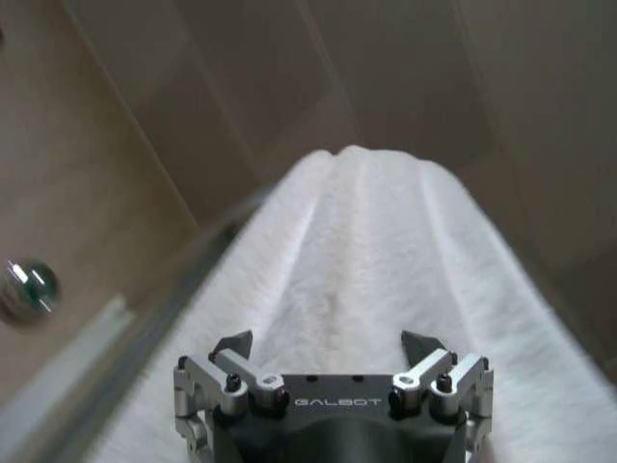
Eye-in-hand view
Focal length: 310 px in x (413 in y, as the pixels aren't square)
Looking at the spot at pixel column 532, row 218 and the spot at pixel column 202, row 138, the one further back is the spot at pixel column 202, row 138.
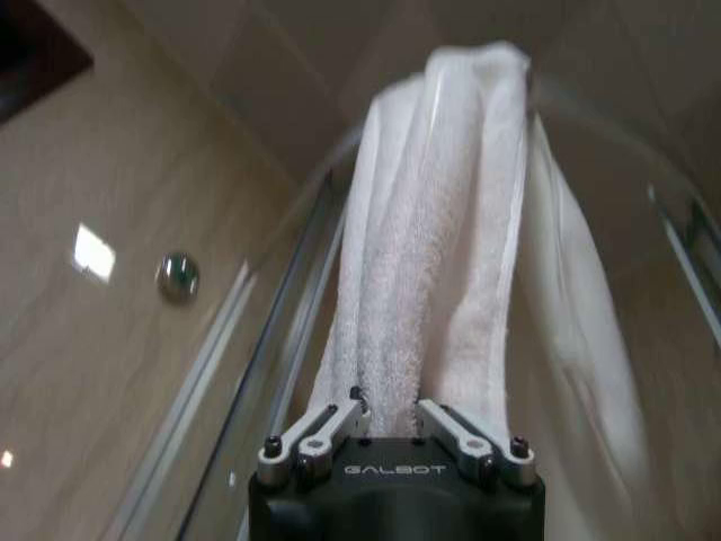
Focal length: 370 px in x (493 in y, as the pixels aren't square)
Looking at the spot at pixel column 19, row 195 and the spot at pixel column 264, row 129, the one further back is the spot at pixel column 264, row 129.
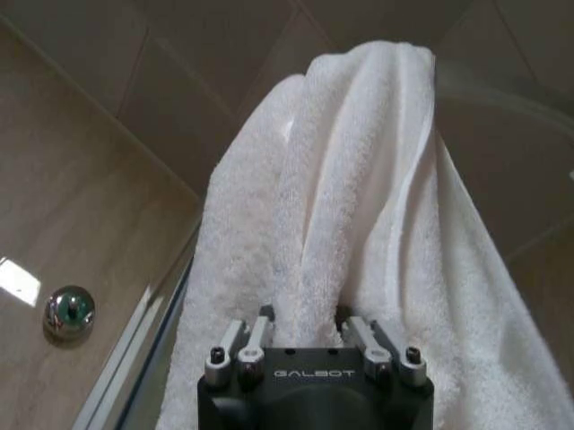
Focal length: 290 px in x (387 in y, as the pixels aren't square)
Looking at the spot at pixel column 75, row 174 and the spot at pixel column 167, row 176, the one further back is the spot at pixel column 167, row 176.
